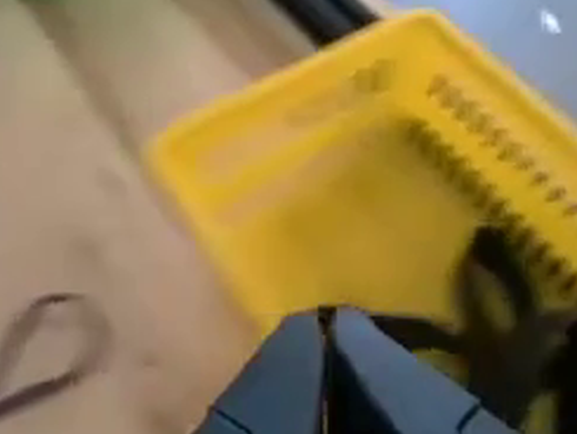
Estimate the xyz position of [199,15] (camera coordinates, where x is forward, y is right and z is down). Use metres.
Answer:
(0.338, -0.040, -0.089)

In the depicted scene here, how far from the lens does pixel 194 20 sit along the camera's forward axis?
337 millimetres

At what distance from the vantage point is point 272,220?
10.81 inches

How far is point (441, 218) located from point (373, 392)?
0.675 ft

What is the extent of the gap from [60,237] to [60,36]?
10.3 centimetres

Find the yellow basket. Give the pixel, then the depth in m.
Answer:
[290, 189], 0.277 m

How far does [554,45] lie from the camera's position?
5.167 ft

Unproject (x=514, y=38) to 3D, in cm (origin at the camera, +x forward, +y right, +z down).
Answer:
(158.3, 45.9, -36.3)

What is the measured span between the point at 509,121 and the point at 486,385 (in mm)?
84

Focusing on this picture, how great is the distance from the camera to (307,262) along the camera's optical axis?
0.874ft

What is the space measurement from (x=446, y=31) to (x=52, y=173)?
0.151 meters

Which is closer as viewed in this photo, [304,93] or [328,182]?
[304,93]

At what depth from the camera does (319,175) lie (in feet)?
0.923

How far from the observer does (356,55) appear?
0.255 m

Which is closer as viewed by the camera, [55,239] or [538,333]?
[538,333]

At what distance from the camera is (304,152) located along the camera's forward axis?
270mm

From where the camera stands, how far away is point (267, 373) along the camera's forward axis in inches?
3.24

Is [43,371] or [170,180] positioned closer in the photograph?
[170,180]
